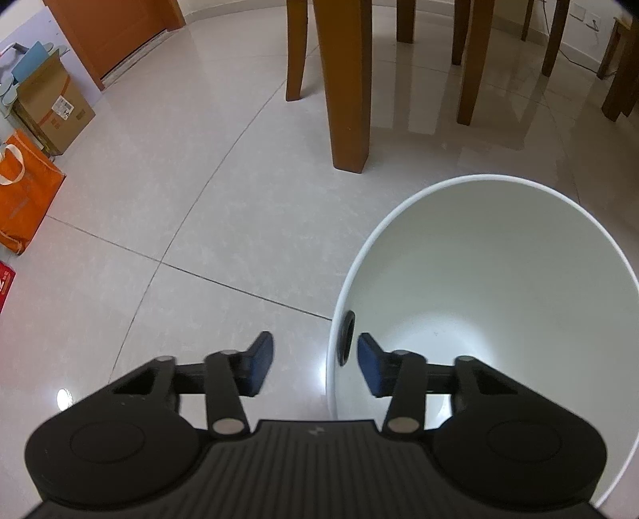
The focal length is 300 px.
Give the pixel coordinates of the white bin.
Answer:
(499, 288)

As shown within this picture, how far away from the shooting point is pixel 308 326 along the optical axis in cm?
40.3

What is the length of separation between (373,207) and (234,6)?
1.587m

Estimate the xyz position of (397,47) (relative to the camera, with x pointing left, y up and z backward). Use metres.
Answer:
(-0.283, 0.668, -0.763)

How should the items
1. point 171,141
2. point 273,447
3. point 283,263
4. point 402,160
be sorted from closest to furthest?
1. point 273,447
2. point 283,263
3. point 402,160
4. point 171,141

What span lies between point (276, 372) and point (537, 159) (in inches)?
26.07

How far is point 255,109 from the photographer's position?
0.652 meters

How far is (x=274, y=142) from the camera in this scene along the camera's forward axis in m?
0.582

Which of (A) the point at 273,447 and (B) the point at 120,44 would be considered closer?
(A) the point at 273,447

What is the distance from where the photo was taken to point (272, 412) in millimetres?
353

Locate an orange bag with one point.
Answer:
[24,187]

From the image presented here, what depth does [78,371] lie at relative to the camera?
1.316 feet

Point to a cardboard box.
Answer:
(52, 104)

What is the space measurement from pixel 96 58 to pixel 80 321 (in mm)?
1362

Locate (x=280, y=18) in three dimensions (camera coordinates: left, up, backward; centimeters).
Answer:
(13.4, 104.9, -101.5)

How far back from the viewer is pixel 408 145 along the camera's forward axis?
534 millimetres

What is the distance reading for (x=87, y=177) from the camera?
668 millimetres

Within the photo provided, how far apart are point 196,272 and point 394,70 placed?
71.3cm

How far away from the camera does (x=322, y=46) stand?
1.046 feet

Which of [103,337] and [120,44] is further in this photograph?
[120,44]
